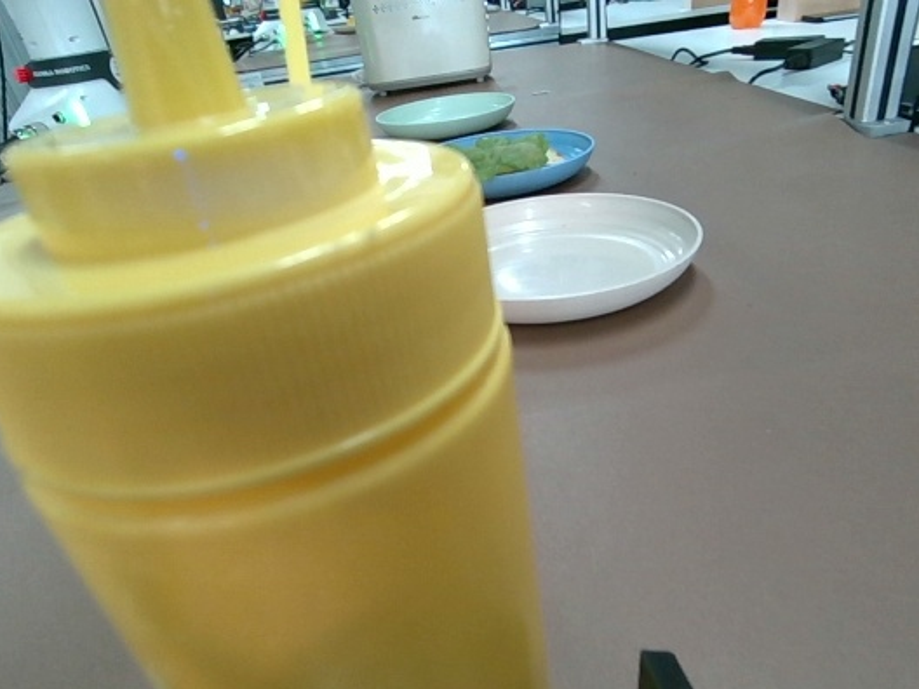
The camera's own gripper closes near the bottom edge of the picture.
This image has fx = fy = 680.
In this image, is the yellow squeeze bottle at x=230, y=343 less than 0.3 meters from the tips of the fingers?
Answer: Yep
